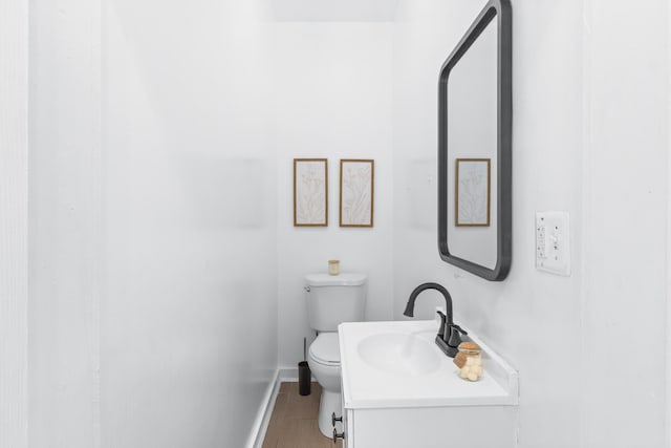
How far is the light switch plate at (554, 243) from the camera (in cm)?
74.8
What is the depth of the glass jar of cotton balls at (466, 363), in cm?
100.5
